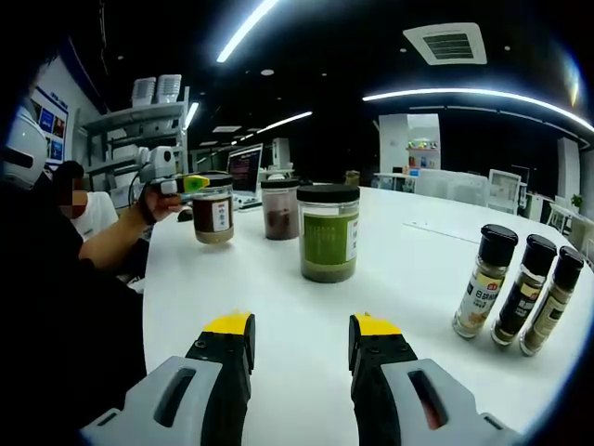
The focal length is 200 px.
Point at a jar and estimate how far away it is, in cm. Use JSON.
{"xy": [329, 208], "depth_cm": 22.3}
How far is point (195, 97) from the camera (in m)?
2.943
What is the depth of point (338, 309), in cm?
20.1
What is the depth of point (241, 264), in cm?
31.3
